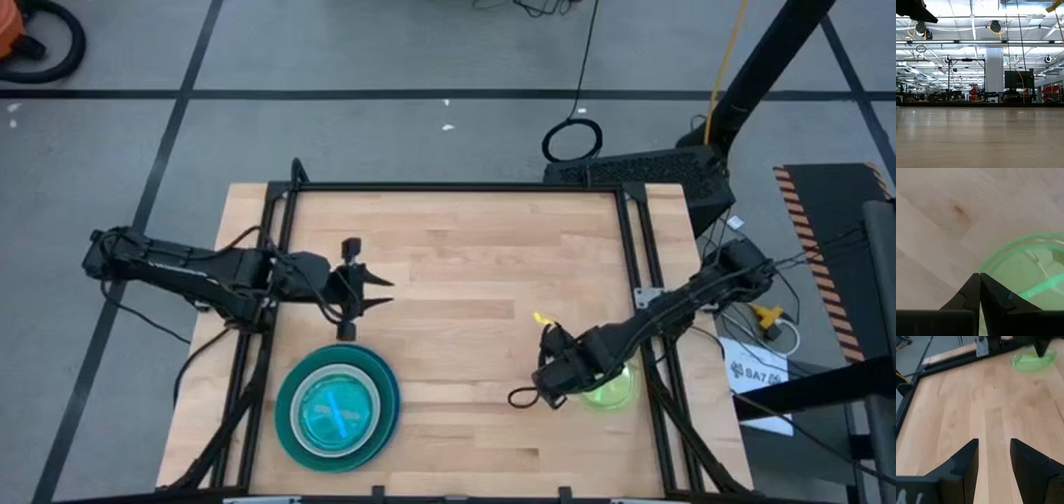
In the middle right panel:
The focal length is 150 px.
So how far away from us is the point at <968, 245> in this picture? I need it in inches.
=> Close to 6.5 inches.
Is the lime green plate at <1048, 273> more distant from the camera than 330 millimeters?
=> No.
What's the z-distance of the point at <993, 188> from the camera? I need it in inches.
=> Depth: 5.9 inches.
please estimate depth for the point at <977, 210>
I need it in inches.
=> Maybe 6.1 inches.
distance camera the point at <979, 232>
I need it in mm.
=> Looks like 163 millimeters.
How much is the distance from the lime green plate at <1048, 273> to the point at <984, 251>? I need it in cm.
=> My estimate is 8.3 centimeters.
